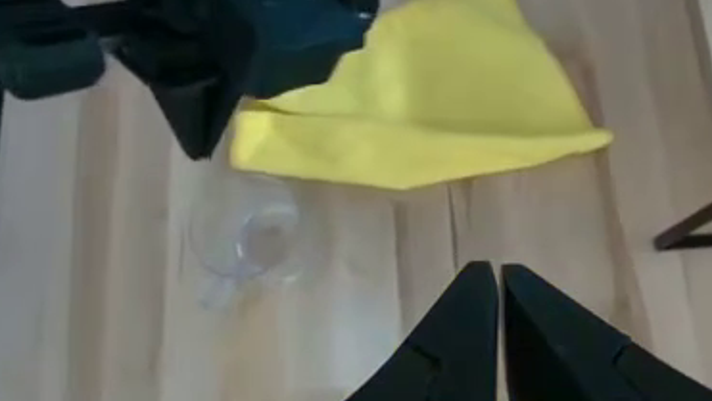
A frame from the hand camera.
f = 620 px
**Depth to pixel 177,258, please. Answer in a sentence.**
From the viewpoint of this photo, pixel 177,258 is 50.6 cm away.

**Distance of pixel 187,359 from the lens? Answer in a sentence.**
Seen from the camera, pixel 187,359 lies at a depth of 48.4 cm.

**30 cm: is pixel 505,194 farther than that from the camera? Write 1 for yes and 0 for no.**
1

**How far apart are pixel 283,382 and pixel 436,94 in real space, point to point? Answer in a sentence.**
The distance separating pixel 283,382 and pixel 436,94 is roughly 24.9 cm.

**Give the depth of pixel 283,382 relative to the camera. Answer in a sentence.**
From the lens, pixel 283,382 is about 47.2 cm away.

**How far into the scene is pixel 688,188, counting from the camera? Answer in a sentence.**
From the lens, pixel 688,188 is about 46.9 cm away.

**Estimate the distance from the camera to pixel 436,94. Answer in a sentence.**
Judging by eye, pixel 436,94 is 50.2 cm from the camera.

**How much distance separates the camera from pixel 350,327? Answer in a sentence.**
Relative to the camera, pixel 350,327 sits at a depth of 47.7 cm.

